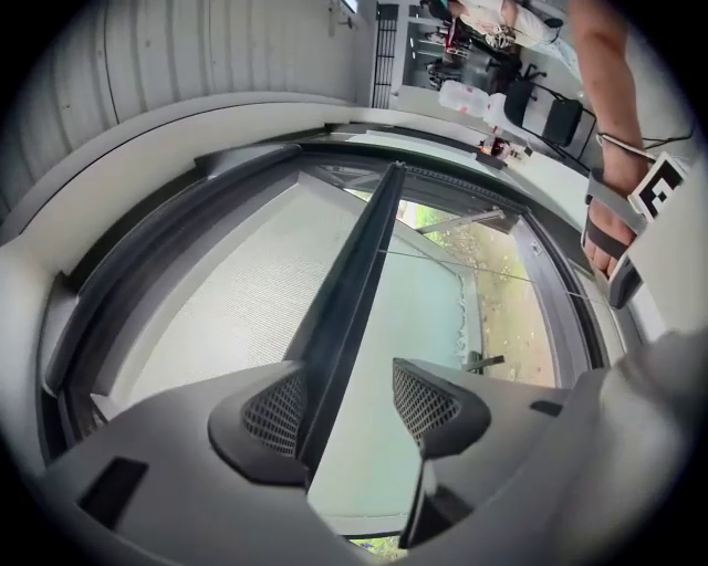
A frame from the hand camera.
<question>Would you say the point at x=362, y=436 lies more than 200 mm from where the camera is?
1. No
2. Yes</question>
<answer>2</answer>
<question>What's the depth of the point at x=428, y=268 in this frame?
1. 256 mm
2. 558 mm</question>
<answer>2</answer>
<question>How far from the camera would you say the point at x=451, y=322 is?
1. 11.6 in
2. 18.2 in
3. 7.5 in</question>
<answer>2</answer>
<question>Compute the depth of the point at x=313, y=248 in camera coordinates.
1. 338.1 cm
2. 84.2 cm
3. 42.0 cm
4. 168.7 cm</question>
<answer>3</answer>
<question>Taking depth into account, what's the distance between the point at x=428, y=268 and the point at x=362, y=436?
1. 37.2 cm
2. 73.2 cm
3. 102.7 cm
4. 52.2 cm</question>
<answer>4</answer>
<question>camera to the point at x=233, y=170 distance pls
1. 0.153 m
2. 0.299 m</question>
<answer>2</answer>
